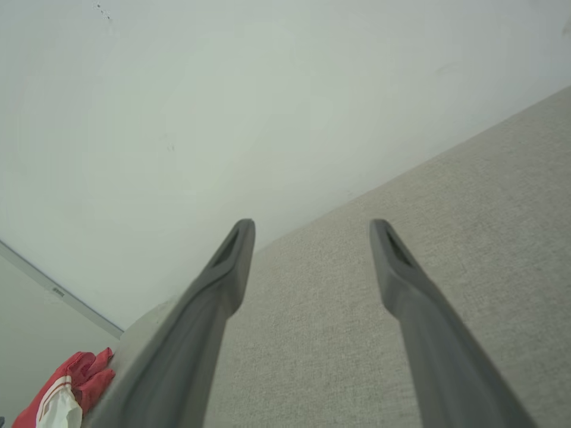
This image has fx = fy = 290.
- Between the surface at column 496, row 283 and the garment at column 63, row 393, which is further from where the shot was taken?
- The garment at column 63, row 393.
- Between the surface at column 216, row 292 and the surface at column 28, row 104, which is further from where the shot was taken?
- The surface at column 28, row 104.
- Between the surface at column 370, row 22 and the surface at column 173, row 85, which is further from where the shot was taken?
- The surface at column 173, row 85.
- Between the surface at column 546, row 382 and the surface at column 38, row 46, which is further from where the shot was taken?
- The surface at column 38, row 46.
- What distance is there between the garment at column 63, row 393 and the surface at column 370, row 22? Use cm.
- About 77.6 centimetres.
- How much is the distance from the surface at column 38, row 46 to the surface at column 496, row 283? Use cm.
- About 88.2 centimetres.
